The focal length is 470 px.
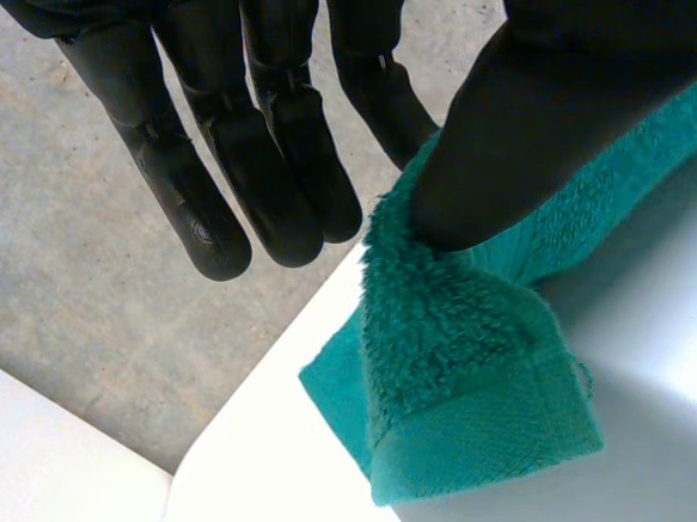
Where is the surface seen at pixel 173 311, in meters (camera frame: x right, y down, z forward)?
(-0.228, 0.066, 0.610)

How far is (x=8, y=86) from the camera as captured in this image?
54.1 cm

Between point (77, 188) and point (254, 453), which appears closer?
point (254, 453)

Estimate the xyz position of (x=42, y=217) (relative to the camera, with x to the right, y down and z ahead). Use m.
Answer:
(-0.369, -0.052, 0.561)

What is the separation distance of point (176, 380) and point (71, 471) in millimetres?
159

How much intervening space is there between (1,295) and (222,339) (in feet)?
0.875

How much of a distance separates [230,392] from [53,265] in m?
0.273

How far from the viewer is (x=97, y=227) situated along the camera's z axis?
1.895 feet

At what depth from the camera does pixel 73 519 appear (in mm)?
439

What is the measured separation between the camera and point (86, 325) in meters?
0.585

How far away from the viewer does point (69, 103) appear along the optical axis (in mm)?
558

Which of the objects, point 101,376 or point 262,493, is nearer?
point 262,493

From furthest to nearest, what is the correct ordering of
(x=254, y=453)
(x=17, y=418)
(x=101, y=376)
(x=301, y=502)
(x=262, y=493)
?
(x=101, y=376) → (x=17, y=418) → (x=254, y=453) → (x=262, y=493) → (x=301, y=502)

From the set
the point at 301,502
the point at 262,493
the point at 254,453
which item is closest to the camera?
the point at 301,502

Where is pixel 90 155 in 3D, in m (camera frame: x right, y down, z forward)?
(-0.314, -0.128, 0.569)

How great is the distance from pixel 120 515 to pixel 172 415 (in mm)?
152

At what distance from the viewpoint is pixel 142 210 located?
0.589 m

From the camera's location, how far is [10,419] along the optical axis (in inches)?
19.51

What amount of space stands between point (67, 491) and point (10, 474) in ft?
0.179

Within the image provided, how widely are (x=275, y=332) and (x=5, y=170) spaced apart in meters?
0.379

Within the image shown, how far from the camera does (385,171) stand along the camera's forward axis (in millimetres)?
665

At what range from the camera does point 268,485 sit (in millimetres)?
355

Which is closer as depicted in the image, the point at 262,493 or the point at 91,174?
the point at 262,493
